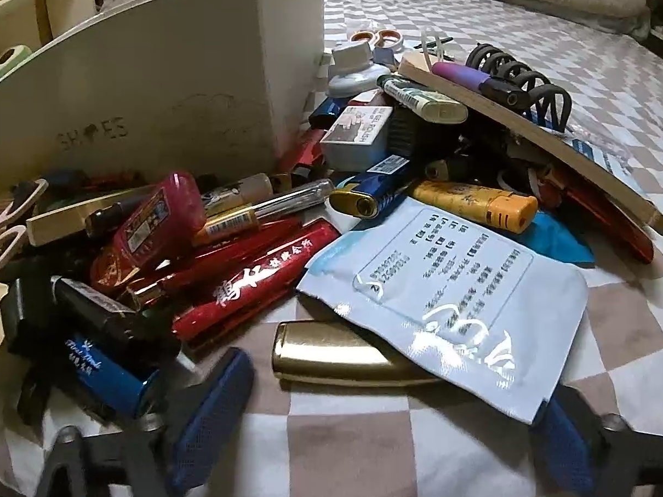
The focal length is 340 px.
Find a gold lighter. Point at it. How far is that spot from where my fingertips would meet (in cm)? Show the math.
Where the fingertips would meet: pixel (385, 352), depth: about 12.9 cm
Gold lighter: pixel (313, 352), depth: about 10.5 cm
Ahead = object depth - fingertip depth = 10.5 - 12.9 = -2.4 cm
Right of the fingertips: about -2.3 cm
Down from the fingertips: about -0.6 cm
Straight-line distance = sqrt(ahead^2 + right^2 + down^2) = sqrt((-2.4)^2 + (-2.3)^2 + (-0.6)^2) = 3.4 cm
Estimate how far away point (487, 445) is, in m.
0.091
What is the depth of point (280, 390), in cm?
10.3
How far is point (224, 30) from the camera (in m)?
0.112
